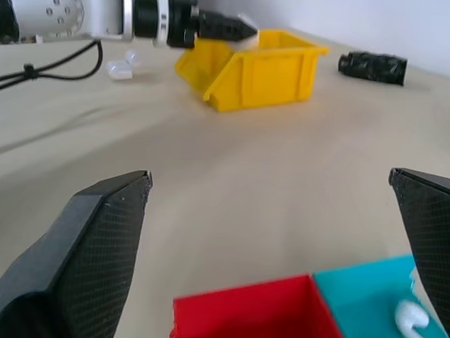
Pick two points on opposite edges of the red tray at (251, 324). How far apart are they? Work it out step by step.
Real size ≈ 7.8 cm
Opposite edges: (175, 324), (334, 324)
Size in the image = 334 - 175 = 159 px
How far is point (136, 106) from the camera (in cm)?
44.8
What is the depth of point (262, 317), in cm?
19.0
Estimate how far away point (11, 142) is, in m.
0.35
